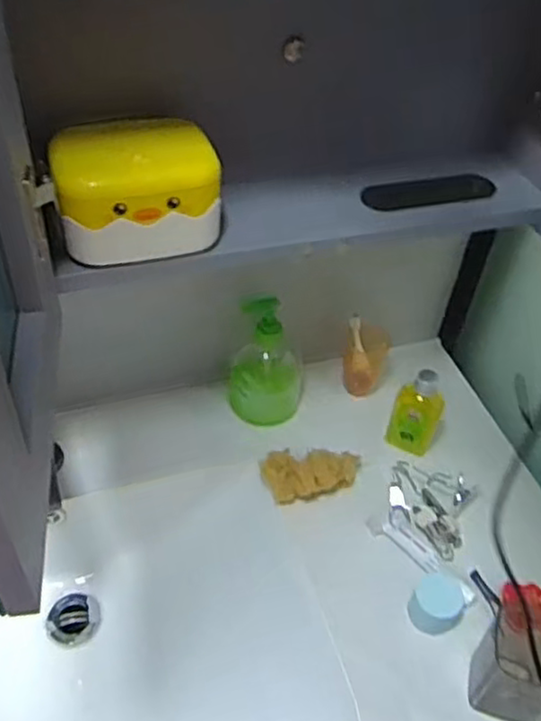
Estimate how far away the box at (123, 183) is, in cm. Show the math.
Opposite edges: (53, 192), (221, 192)
Physical span ≈ 13.1 cm
Apparent span = 221 - 53 = 168 px
Focal length ≈ 690 px
Depth = focal length × physical span / apparent span = 690 × 13.1 / 168 = 53.8 cm
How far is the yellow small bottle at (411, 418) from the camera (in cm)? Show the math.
Opposite edges: (430, 369), (406, 452)
Physical span ≈ 9.9 cm
Apparent span = √((430 - 406)² + (452 - 369)²) = 86 px
Depth = focal length × physical span / apparent span = 690 × 9.9 / 86 = 79.4 cm
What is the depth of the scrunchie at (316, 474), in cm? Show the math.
Opposite edges: (259, 468), (361, 466)
Physical span ≈ 11.2 cm
Apparent span = √((361 - 259)² + (468 - 466)²) = 102 px
Depth = focal length × physical span / apparent span = 690 × 11.2 / 102 = 75.8 cm
